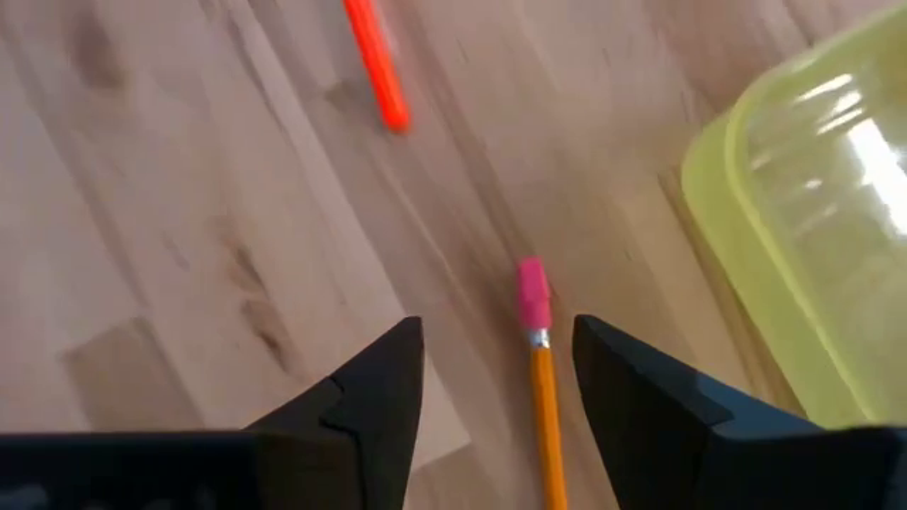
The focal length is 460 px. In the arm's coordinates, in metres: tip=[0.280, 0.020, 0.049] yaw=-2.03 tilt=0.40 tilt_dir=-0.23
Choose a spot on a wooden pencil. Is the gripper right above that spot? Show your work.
Wooden pencil: at (542, 383)
Where the gripper would land: (508, 311)
Gap right in the image ≈ 0.012 m
Gap up in the image ≈ -0.026 m
Image right, in the arm's axes = (cos(yaw), sin(yaw)) = (cos(-2.03), sin(-2.03)) = (-0.443, -0.896)
Image up, in the arm's axes = (-sin(yaw), cos(yaw)) = (0.896, -0.443)
Move = gap right × image right + gap up × image up = 0.012 × (-0.443, -0.896) + (-0.026) × (0.896, -0.443) = (-0.029, 0.001) m
Goal = tip + move = (0.280, 0.020) + (-0.029, 0.001) = (0.251, 0.021) m
Distance to move = √((-0.029)² + 0.001²) = 0.029 m
Lined up (within 0.02 m)? 0.029 ≥ 0.02, so no
